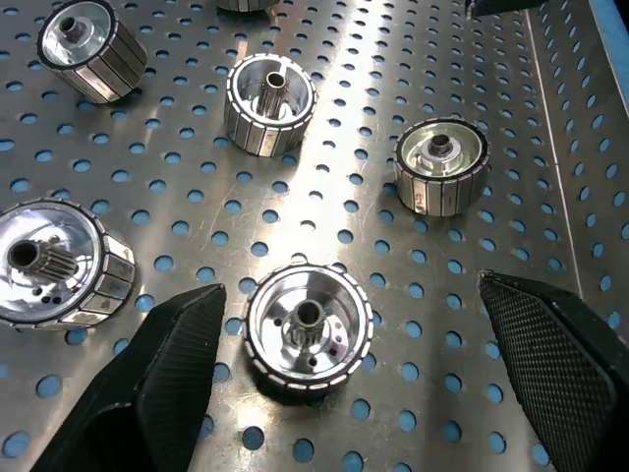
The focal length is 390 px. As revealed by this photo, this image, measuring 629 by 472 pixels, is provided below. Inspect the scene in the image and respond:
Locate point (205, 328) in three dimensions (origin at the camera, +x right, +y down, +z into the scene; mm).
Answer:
(-25, 20, 89)

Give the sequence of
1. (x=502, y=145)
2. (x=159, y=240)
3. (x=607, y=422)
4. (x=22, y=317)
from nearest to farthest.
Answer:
(x=607, y=422)
(x=22, y=317)
(x=159, y=240)
(x=502, y=145)

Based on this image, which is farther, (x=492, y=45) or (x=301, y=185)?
(x=492, y=45)

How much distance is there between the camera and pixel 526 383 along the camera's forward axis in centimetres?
8.3

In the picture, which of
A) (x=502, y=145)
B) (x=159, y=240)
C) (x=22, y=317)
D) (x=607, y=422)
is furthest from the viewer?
(x=502, y=145)

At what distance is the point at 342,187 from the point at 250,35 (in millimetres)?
109

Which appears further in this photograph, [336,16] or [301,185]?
[336,16]

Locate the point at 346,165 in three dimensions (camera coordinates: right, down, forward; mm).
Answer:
(14, -35, 180)

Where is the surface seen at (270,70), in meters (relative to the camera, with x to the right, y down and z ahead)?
(-0.021, -0.078, 0.175)

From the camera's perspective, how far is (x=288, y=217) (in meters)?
0.161

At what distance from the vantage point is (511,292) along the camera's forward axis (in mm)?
90

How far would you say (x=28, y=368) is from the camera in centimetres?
11.8

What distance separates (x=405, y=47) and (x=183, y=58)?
130 millimetres

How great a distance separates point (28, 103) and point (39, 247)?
0.318 feet

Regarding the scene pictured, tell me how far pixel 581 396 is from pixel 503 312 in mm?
31

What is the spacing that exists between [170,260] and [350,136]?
4.04 inches

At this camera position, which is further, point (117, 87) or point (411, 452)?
point (117, 87)

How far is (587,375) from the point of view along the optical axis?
0.208 feet

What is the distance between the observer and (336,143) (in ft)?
0.610

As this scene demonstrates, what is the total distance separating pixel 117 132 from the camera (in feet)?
0.549

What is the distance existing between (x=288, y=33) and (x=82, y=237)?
6.46 inches

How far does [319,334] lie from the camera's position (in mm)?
119

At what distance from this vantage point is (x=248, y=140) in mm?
169
